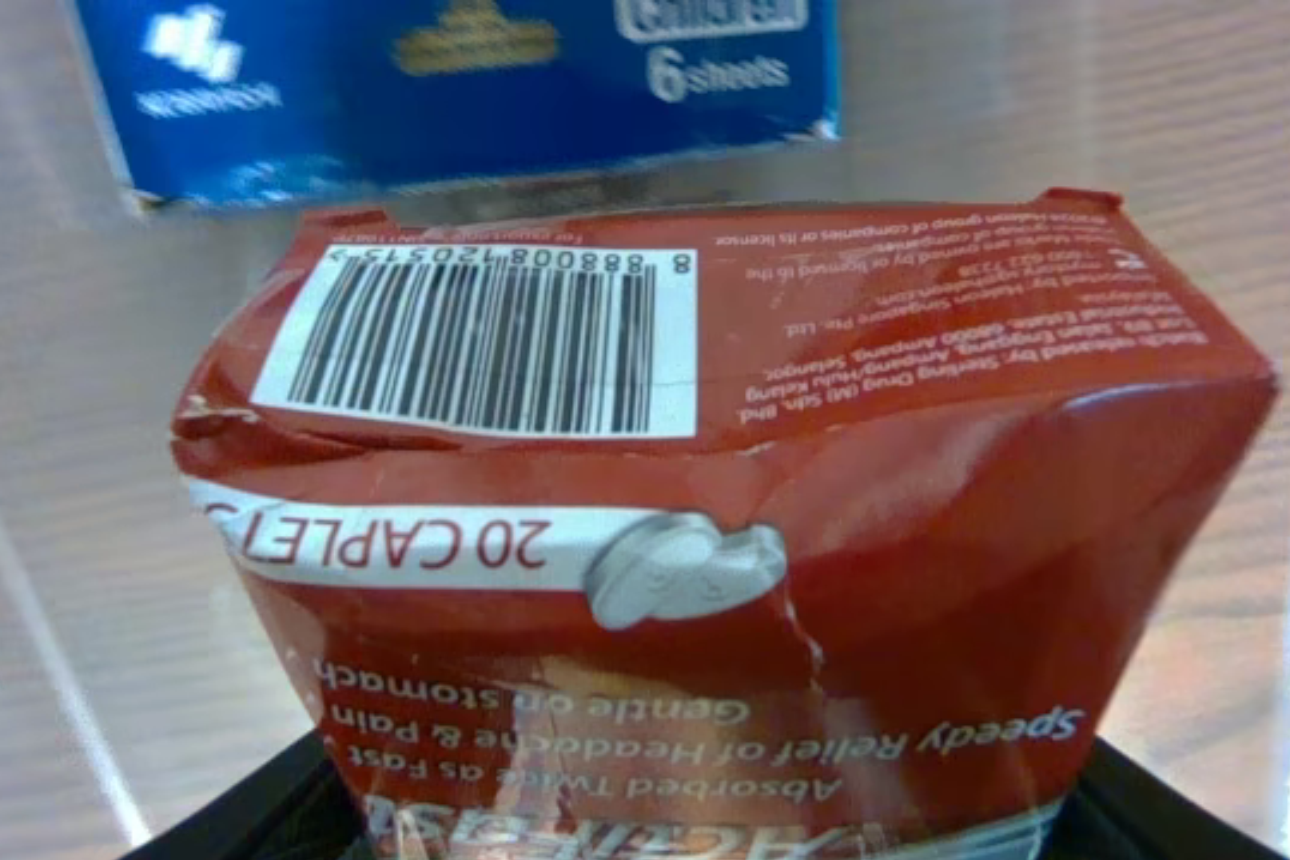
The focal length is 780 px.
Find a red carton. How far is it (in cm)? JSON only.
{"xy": [708, 494], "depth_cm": 5.1}
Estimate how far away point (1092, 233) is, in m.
0.066
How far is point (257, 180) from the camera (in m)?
0.103
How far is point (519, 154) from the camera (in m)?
0.106
